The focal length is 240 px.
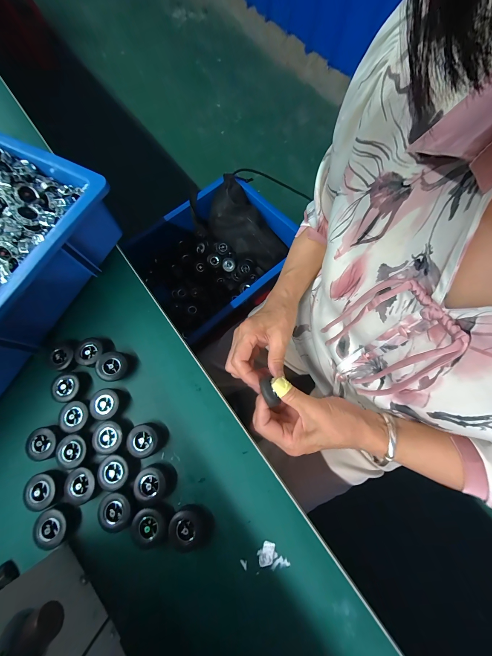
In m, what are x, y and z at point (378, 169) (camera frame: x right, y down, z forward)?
(0.121, -0.144, 0.220)

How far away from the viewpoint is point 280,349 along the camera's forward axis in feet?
1.067

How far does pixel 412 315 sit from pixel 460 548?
1.728 m

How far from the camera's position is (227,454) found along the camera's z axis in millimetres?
289

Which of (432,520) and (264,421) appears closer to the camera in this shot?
(264,421)

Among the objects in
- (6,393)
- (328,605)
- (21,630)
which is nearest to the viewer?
(21,630)

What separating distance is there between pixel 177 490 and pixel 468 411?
308 millimetres

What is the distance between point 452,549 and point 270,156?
2.221 metres

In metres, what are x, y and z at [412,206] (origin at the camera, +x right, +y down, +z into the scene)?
(0.134, -0.098, 0.194)

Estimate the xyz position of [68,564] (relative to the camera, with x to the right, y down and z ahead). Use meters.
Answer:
(-0.177, 0.237, 0.242)

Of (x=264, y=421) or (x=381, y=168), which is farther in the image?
(x=264, y=421)

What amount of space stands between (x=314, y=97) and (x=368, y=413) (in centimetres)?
184.3

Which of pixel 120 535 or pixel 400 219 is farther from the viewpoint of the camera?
pixel 120 535

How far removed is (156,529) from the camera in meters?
0.259

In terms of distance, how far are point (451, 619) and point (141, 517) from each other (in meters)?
1.443

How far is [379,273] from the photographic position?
23.6 centimetres

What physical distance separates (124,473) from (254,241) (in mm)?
540

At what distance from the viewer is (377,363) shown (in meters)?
0.299

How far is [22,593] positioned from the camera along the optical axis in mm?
205

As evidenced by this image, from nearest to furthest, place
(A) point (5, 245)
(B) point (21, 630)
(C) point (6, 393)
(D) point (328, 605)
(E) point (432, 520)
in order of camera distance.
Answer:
(B) point (21, 630)
(D) point (328, 605)
(A) point (5, 245)
(C) point (6, 393)
(E) point (432, 520)

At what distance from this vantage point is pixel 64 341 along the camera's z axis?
0.325 meters

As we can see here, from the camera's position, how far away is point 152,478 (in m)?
0.274

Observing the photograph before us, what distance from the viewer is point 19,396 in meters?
0.316
